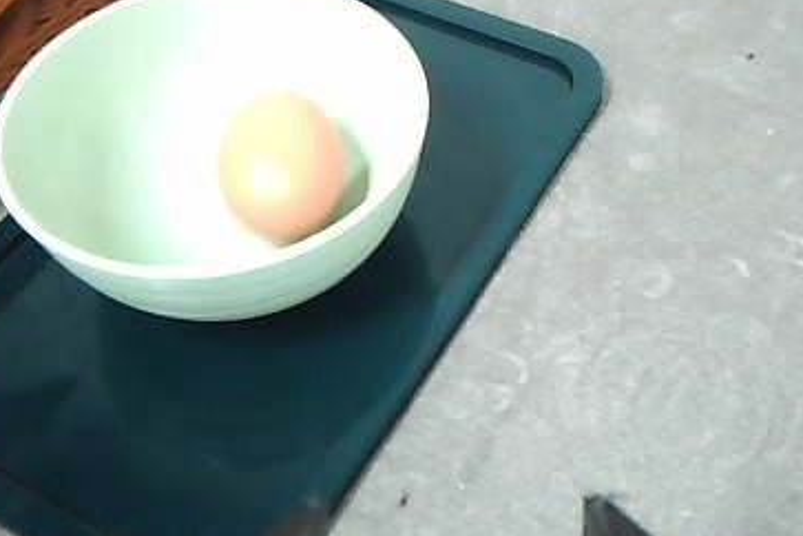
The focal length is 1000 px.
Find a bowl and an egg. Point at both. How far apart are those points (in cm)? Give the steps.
Bowl: at (105, 140), depth: about 34.1 cm
Egg: at (282, 149), depth: about 33.0 cm
Offset across the image: about 6.2 cm
Depth offset = 34.1 - 33.0 = 1.1 cm
Straight-line distance = sqrt(offset across the image^2 + depth offset^2) = sqrt(6.2^2 + 1.1^2) = 6.3 cm
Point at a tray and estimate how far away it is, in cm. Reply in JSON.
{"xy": [138, 444], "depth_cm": 30.8}
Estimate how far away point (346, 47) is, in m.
0.341
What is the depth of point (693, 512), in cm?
29.7
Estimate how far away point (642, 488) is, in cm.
30.2
